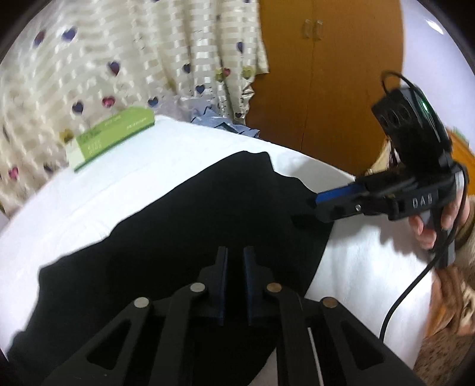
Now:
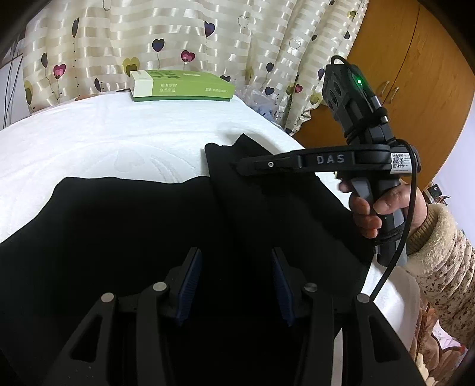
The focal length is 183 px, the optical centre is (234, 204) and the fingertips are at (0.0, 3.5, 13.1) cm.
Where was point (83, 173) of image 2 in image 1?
[52, 258]
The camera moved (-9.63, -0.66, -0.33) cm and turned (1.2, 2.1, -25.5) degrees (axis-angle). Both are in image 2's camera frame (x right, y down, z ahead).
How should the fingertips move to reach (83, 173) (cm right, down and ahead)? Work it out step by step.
Match in image 1: (52, 258)
Lens distortion: too large to triangulate
Depth ≈ 13.9 cm
Right of the camera ≈ -15.6 cm
Down from the camera ≈ -3.3 cm
From the fingertips = (right, down, depth) − fingertips = (-15.6, -3.3, 13.9) − (0.0, 3.5, 13.1) = (-15.6, -6.8, 0.8) cm
Between the fingers? no
